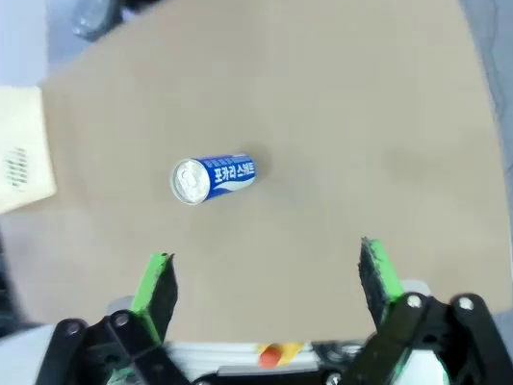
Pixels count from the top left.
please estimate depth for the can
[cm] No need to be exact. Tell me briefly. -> Measured from the camera, the can is 37 cm away.
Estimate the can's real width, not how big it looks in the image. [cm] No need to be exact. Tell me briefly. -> The real-world width of the can is close to 5 cm.
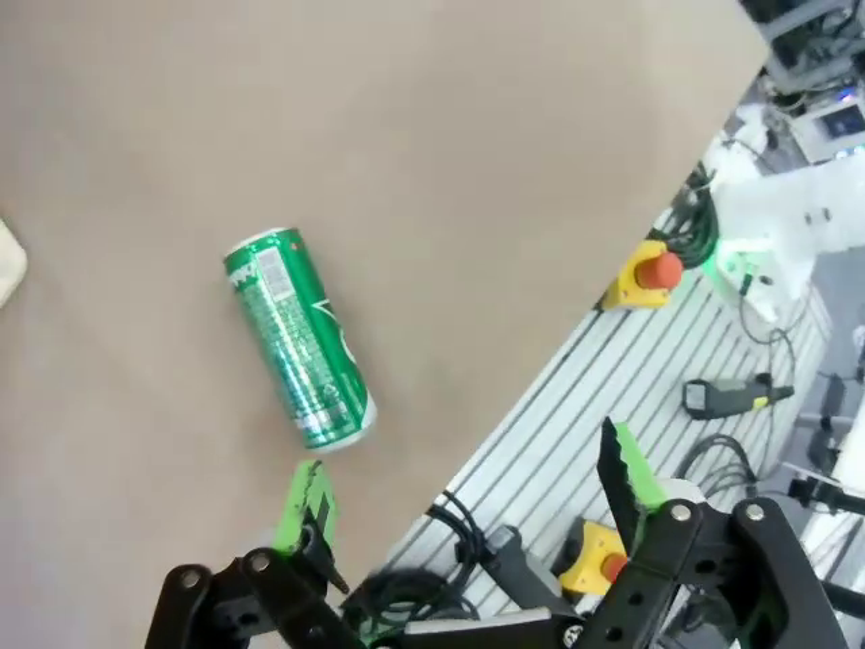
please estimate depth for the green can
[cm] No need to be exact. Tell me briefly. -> Measured from the camera, the green can is 27 cm away.
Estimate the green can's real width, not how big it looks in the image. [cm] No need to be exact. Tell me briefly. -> The real-world width of the green can is close to 5 cm.
